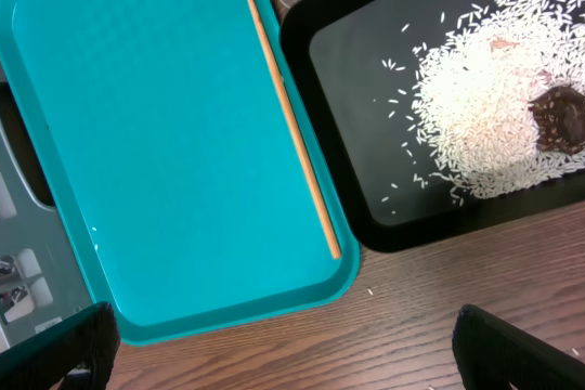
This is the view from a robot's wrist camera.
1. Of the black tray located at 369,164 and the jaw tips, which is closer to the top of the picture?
The black tray located at 369,164.
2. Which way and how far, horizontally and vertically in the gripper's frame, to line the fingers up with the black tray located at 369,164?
67 millimeters to the right, 23 millimeters down.
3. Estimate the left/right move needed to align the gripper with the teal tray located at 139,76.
143 millimeters to the left.
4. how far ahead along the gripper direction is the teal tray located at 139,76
284 millimeters.
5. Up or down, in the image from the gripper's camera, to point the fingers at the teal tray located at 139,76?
Up.
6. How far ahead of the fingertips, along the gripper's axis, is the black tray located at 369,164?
191 millimeters.
